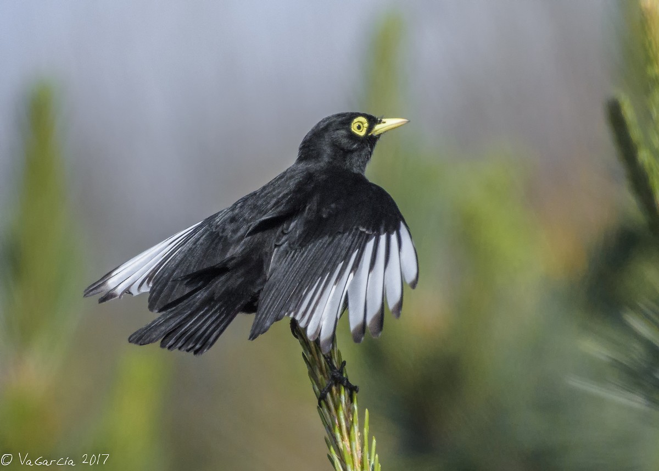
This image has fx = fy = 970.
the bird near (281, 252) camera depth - 360 mm
